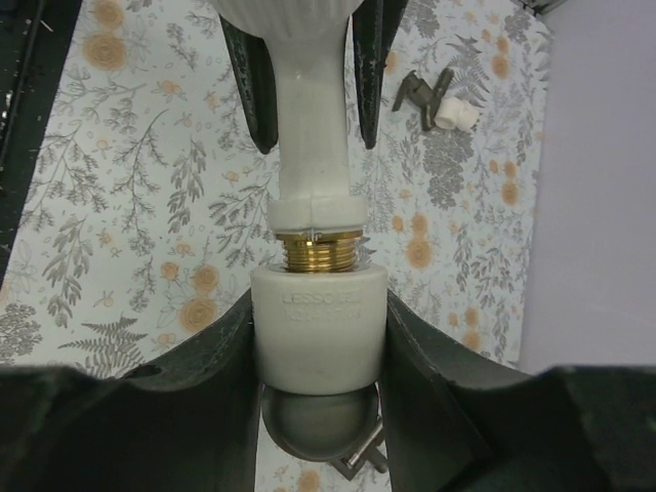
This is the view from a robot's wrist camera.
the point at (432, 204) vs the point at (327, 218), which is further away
The point at (432, 204)
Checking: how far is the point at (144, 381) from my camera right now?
Around 6.6cm
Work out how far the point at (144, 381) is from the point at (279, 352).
Around 4.2cm
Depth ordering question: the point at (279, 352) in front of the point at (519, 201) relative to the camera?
Yes
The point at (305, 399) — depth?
Around 10.5cm
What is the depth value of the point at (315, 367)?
Around 10.2cm
